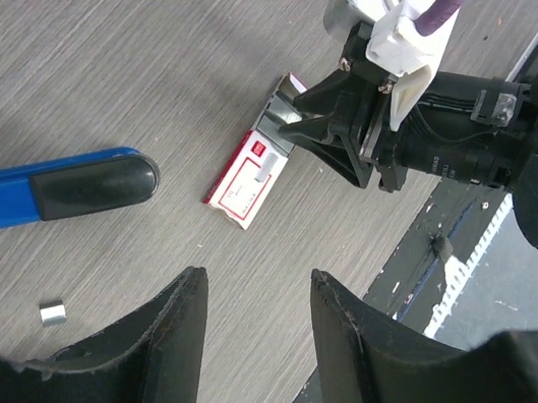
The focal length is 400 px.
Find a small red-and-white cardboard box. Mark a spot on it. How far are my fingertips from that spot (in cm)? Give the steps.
Where the fingertips would meet: pixel (257, 277), depth ≈ 14.9 cm
Small red-and-white cardboard box: pixel (239, 192), depth ≈ 30.6 cm
Ahead = object depth - fingertip depth = 30.6 - 14.9 = 15.7 cm
Right of the fingertips ≈ -1.7 cm
Down from the fingertips ≈ -4.5 cm
Total distance = sqrt(ahead^2 + right^2 + down^2) = sqrt(15.7^2 + (-1.7)^2 + (-4.5)^2) = 16.4 cm
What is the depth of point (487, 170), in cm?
20.9
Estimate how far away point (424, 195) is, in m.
0.425
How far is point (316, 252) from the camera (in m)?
0.366
